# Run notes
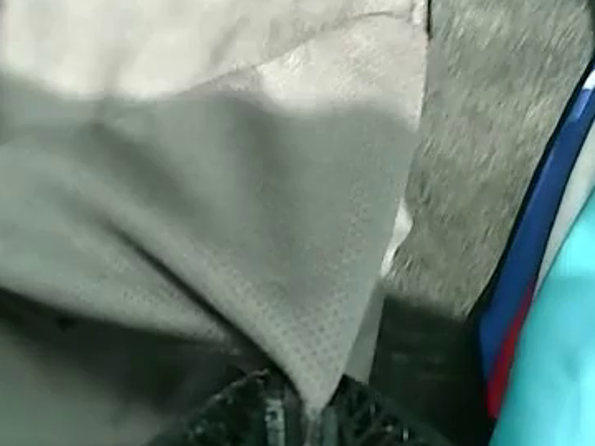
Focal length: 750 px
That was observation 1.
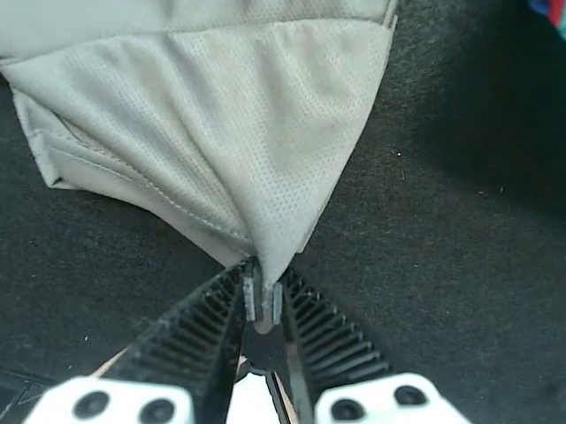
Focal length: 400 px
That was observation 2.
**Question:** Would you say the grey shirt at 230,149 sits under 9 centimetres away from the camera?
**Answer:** No

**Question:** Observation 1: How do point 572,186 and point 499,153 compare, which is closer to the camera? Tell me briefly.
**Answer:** Point 572,186 sits closer.

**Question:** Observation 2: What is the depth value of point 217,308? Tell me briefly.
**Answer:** Depth: 10.8 centimetres.

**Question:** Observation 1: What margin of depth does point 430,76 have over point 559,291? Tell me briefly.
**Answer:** Approximately 7.2 centimetres.

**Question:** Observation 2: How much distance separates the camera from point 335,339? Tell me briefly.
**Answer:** The depth is 9.6 centimetres.

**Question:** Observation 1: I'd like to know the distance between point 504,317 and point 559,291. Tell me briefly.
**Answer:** roughly 5.9 centimetres

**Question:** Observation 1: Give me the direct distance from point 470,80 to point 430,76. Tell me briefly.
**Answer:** About 1.4 centimetres.

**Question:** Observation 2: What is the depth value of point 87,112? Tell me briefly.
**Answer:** Around 15.6 centimetres.

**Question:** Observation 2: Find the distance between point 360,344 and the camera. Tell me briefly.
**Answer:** It's about 9.3 centimetres away.

